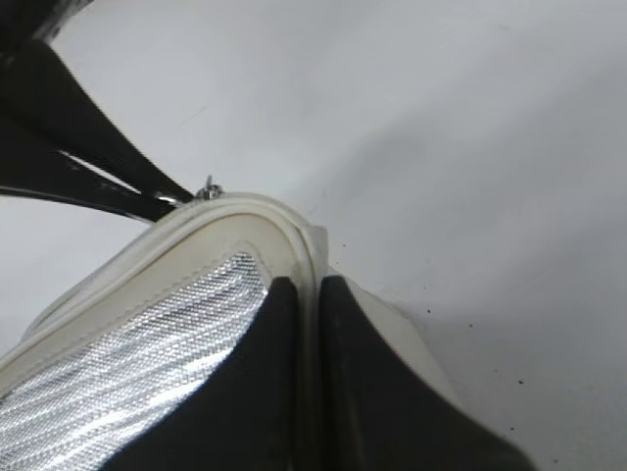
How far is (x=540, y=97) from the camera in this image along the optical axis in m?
0.254

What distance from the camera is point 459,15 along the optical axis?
0.978ft

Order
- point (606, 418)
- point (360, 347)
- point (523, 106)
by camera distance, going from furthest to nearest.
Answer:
1. point (523, 106)
2. point (606, 418)
3. point (360, 347)

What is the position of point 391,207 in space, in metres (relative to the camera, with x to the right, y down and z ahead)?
(0.042, -0.006, 0.266)

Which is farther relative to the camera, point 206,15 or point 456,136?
point 206,15

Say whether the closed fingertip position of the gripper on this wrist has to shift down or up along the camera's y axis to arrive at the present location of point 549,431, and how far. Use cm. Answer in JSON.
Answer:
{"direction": "down", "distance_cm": 6.1}

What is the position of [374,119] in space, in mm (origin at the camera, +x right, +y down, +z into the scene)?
(36, -61, 296)

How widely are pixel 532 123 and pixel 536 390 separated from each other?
131mm

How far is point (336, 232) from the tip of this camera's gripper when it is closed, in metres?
0.158

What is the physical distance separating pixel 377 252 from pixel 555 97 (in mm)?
121

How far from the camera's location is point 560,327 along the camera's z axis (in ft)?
0.684

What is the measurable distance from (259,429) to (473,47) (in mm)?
275

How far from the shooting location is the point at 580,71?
25.0 cm

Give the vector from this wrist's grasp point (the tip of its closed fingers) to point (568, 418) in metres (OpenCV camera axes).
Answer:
(0.103, 0.055, 0.074)

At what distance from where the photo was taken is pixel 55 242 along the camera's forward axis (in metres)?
0.389

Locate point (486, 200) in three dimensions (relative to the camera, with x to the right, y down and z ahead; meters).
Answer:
(0.086, -0.009, 0.244)

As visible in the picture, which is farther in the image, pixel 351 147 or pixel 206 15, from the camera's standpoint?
pixel 206 15

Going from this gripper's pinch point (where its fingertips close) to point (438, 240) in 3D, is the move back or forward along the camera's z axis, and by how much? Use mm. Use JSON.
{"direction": "forward", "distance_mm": 126}

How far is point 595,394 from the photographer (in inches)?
7.63

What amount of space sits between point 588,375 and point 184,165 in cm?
28.2

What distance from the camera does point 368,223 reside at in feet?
0.881

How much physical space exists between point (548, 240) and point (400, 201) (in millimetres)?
76

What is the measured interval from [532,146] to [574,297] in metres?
0.079

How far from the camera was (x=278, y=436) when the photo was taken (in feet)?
0.202

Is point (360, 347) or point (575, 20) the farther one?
point (575, 20)

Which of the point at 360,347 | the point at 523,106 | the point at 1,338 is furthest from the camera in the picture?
the point at 1,338

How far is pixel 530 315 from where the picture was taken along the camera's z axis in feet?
0.706
